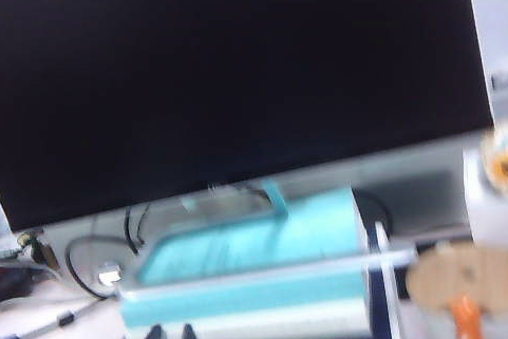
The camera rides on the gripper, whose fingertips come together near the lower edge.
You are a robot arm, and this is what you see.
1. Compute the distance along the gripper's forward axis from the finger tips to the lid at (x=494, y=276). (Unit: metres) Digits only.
0.239
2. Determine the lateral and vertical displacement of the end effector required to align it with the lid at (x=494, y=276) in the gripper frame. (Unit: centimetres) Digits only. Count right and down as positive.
(23.9, 23.2)
